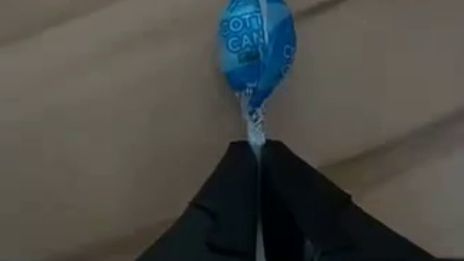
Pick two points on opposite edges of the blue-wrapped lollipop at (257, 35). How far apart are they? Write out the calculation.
Actual size ~ 1.7 cm
Opposite edges: (220, 31), (295, 39)
Size in the image = sqrt((295 - 220)**2 + (39 - 31)**2) = 75 px
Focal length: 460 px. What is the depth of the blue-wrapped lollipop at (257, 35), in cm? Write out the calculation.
Distance from the camera = focal length * actual size / size in the image = 460 * 1.7 / 75 = 10.4 cm
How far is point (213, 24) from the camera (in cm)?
11.6
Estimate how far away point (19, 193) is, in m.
0.109
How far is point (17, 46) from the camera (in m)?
0.113
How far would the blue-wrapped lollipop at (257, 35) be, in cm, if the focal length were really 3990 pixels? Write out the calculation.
Distance from the camera = focal length * actual size / size in the image = 3990 * 1.7 / 75 = 90.4 cm
